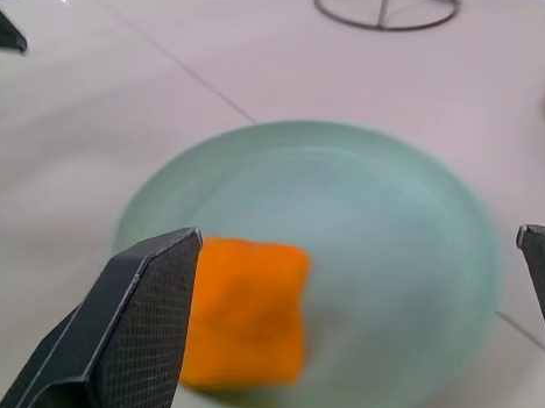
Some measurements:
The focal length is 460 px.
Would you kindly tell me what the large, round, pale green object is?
It appears to be a plate or shallow dish.
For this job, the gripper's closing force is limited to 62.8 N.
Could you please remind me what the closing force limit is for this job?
It is 62.8 N.
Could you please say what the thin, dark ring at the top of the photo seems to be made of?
It seems to be made of metal wire.
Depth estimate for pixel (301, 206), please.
About 29.0 centimeters from the camera.
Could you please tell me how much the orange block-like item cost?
I'm sorry, but the price of the orange item can't be told from a photo.
